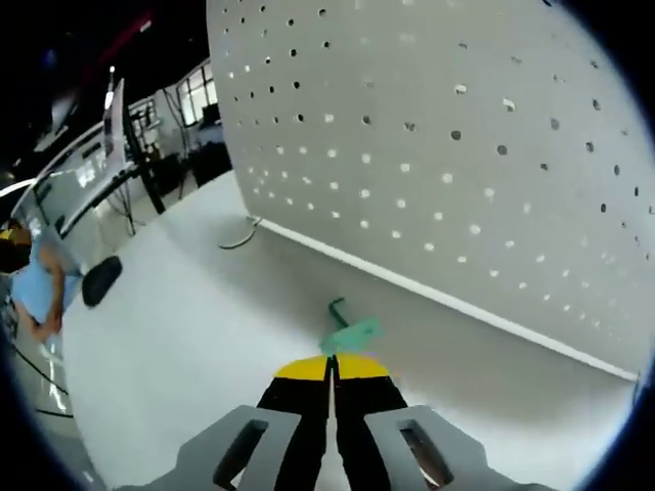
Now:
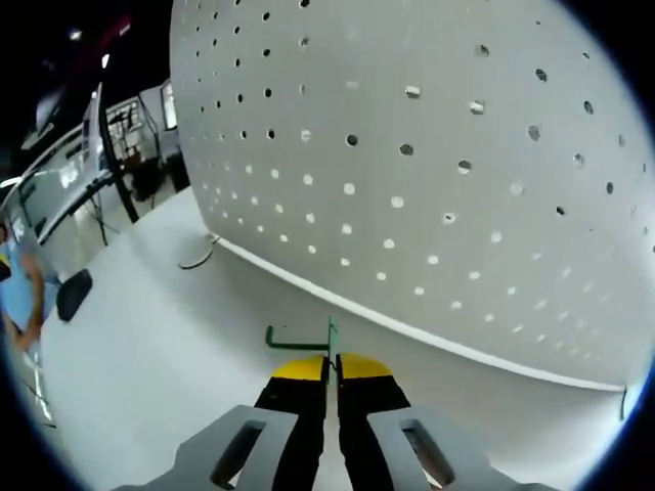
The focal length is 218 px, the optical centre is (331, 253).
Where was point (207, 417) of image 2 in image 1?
[253, 391]
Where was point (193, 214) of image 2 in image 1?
[232, 198]
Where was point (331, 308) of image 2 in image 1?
[375, 281]
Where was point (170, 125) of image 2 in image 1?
[188, 121]
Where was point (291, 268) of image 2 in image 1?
[337, 244]
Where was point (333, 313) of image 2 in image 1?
[377, 286]
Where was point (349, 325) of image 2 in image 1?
[393, 297]
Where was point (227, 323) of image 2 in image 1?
[274, 298]
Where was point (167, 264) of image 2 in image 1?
[206, 245]
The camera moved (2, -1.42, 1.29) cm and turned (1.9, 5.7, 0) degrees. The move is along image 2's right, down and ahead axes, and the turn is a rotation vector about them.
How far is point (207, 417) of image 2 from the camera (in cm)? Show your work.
In image 1: (253, 391)
Lens distortion: too large to triangulate
Depth by eye ≈ 9.8 cm
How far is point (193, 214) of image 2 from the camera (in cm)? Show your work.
In image 1: (232, 198)
Lens distortion: too large to triangulate
Depth by eye ≈ 29.1 cm
